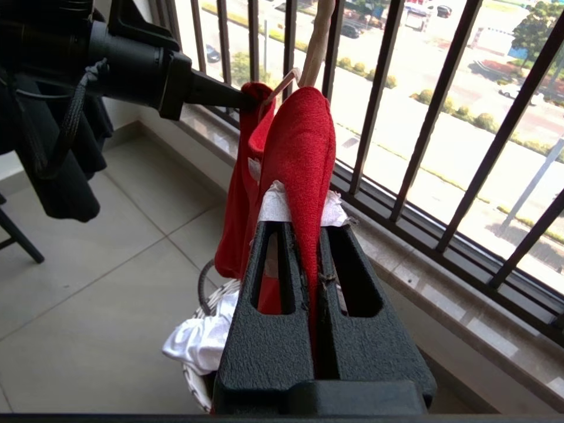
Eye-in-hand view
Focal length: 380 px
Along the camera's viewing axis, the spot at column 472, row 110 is 71.2 cm out.
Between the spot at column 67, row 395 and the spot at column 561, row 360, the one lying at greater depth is the spot at column 67, row 395.
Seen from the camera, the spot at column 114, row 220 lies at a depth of 137.6 cm.
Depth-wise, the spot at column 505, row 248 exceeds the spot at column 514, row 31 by 22.4 cm.
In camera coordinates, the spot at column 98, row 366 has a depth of 101.2 cm.
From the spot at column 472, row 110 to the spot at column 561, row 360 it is 52.6 cm.
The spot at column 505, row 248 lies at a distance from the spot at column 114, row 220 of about 122.8 cm.
